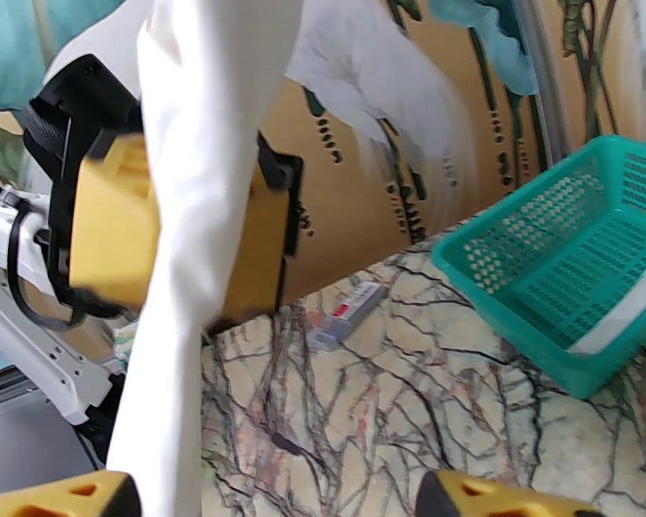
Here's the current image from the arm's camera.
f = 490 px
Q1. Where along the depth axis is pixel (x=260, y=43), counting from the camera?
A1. 84 mm

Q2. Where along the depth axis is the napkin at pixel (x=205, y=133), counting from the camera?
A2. 84 mm

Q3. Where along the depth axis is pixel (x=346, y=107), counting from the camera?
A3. 697 mm

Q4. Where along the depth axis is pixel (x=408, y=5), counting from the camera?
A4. 646 mm

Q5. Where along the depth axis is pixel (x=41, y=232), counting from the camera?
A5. 274 mm

